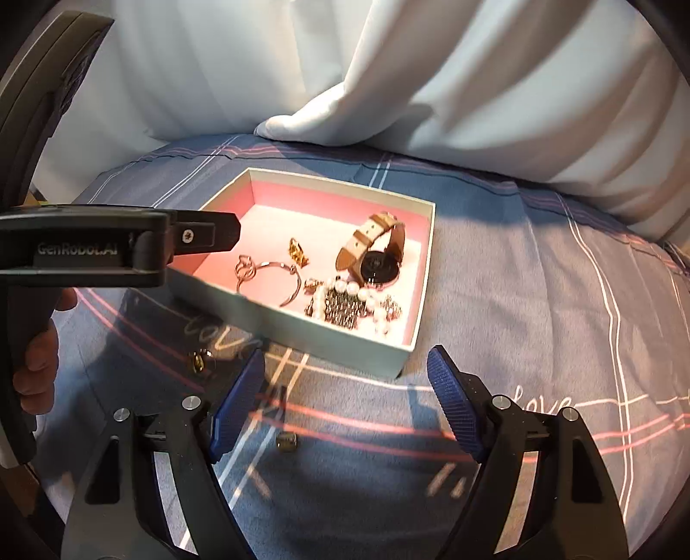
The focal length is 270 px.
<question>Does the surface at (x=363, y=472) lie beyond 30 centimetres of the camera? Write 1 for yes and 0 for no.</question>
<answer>0</answer>
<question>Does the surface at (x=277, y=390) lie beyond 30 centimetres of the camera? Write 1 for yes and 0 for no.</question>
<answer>0</answer>
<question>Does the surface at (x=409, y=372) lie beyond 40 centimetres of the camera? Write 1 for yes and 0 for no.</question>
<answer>0</answer>
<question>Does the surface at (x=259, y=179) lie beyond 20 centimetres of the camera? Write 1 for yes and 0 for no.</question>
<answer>1</answer>
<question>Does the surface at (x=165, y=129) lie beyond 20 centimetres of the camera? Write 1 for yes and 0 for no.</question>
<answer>1</answer>
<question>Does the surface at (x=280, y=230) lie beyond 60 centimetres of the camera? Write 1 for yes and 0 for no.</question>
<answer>0</answer>
